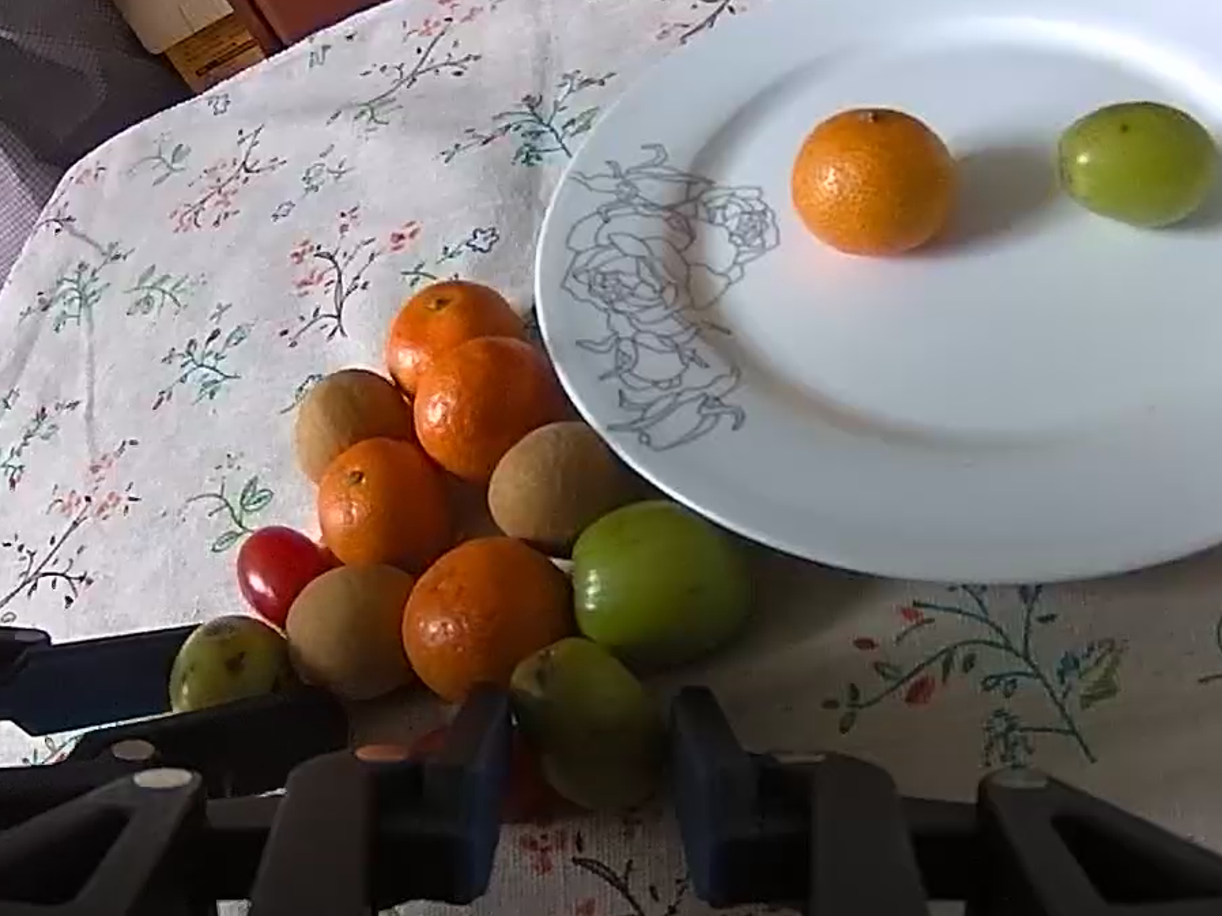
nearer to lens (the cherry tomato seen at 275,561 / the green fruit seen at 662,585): the green fruit
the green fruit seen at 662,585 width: 1.2 inches
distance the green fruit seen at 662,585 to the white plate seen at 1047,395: 3.2 inches
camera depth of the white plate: 7.0 inches
